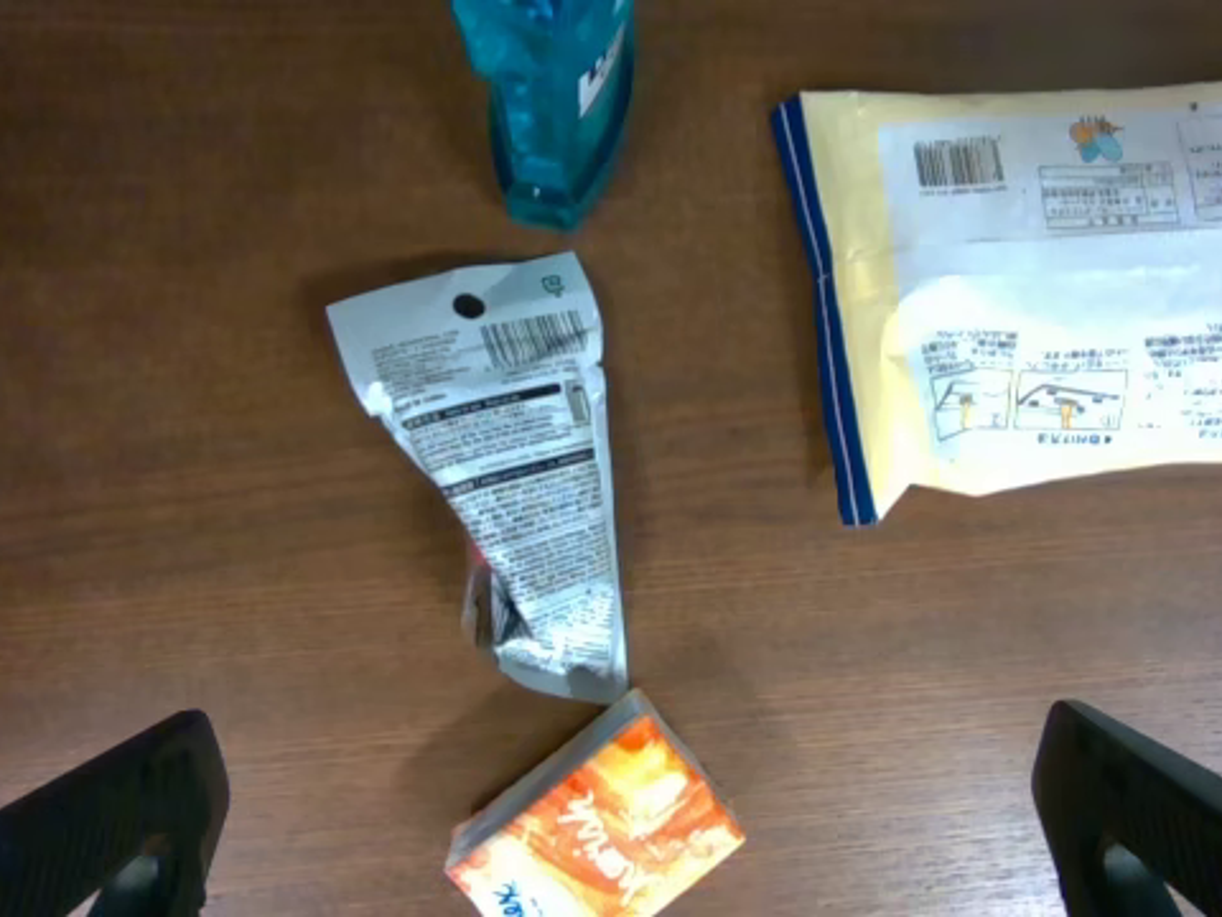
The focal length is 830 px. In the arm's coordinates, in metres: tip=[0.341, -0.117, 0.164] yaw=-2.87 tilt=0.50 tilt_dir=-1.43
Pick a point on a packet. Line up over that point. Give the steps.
Packet: at (1134, 278)
Spot straight below the gripper: (597, 596)
Offset right in the image ≈ 0.158 m
Offset up in the image ≈ 0.095 m
Image right, in the arm's axes = (cos(yaw), sin(yaw)) = (cos(-2.87), sin(-2.87)) = (-0.963, -0.268)
Image up, in the arm's axes = (-sin(yaw), cos(yaw)) = (0.268, -0.963)
Move = offset right × image right + offset up × image up = 0.158 × (-0.963, -0.268) + 0.095 × (0.268, -0.963) = (-0.127, -0.134) m
New position = tip + move = (0.341, -0.117) + (-0.127, -0.134) = (0.214, -0.251) m
Length of the move = √((-0.127)² + (-0.134)²) = 0.185 m
Lined up already (within 0.02 m)? 0.185 ≥ 0.02, so no
